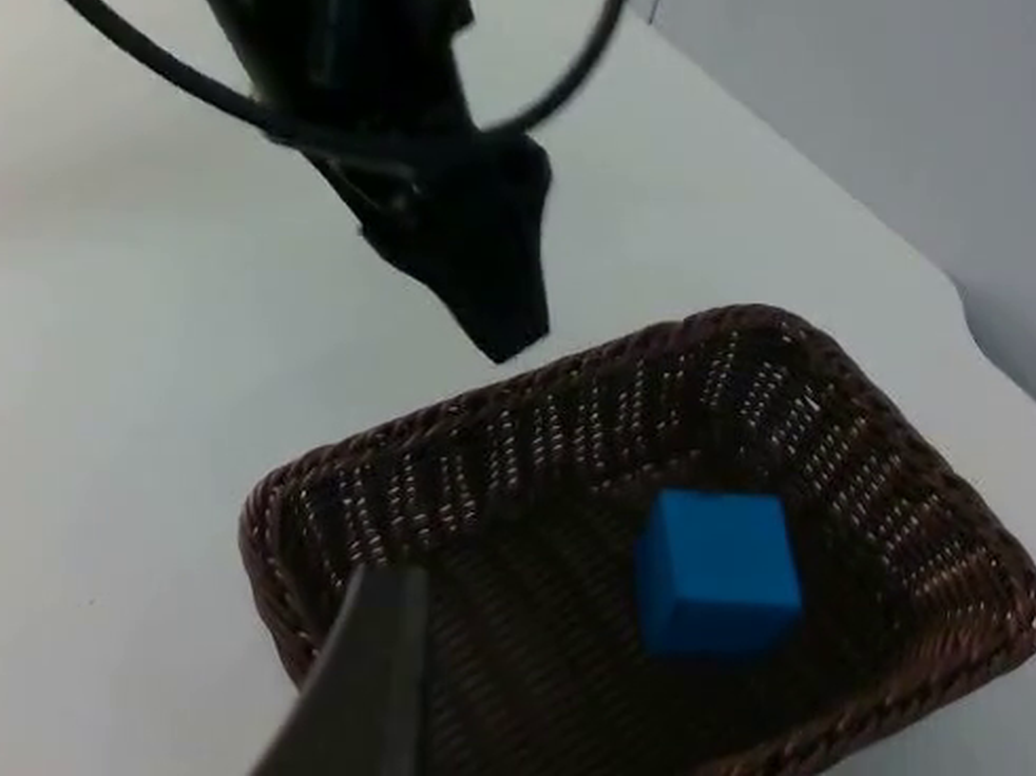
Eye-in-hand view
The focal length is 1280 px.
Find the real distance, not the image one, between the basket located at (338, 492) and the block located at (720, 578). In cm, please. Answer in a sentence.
The block located at (720, 578) lies at a distance from the basket located at (338, 492) of about 15.5 cm.

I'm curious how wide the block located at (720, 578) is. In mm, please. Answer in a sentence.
The block located at (720, 578) has a width of 66 mm.

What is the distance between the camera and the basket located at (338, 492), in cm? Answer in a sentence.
The basket located at (338, 492) has a depth from the camera of 52.9 cm.

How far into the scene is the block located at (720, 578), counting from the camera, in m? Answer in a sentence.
The block located at (720, 578) appears at a camera distance of 0.508 m.

